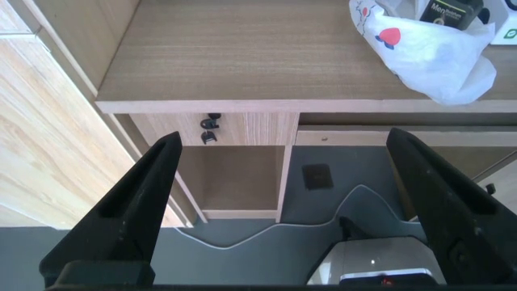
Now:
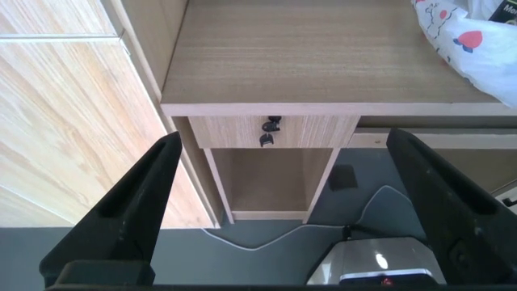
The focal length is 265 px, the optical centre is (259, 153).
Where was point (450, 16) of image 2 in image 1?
[369, 13]
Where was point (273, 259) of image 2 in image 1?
[244, 258]
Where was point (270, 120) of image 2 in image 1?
[209, 118]
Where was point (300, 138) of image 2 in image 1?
[246, 136]
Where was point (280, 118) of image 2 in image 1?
[220, 115]
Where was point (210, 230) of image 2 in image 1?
[183, 229]
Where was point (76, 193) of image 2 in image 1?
[37, 192]
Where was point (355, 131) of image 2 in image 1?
[299, 128]
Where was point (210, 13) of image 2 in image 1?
[159, 12]
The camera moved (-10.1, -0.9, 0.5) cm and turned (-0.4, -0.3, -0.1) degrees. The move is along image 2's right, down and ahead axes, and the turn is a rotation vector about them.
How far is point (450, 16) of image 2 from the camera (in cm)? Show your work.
Match in image 1: (369, 13)
Lens distortion: small
With the camera's turn undone = (369, 13) rotated by (0.4, 0.3, 0.1) degrees = (371, 11)
Parallax in x = 371 - 450 = -79 px
Pixels from centre = 371 - 259 = 112 px
Depth = (focal length * move right - pixels from centre * move ahead) / parallax = (265 * (-10.1) - 112 * 0.5) / (-79) = (-2676.5 - 56) / (-79) = -2732.5 / (-79) = 34.6 cm
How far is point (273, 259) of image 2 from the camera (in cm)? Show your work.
Match in image 1: (244, 258)
Lens distortion: small
With the camera's turn undone = (244, 258) rotated by (0.4, 0.3, 0.1) degrees = (245, 256)
Parallax in x = 245 - 273 = -28 px
Pixels from centre = 245 - 259 = -14 px
Depth = (focal length * move right - pixels from centre * move ahead) / parallax = (265 * (-10.1) - (-14) * 0.5) / (-28) = (-2676.5 - (-7)) / (-28) = -2669.5 / (-28) = 95.3 cm
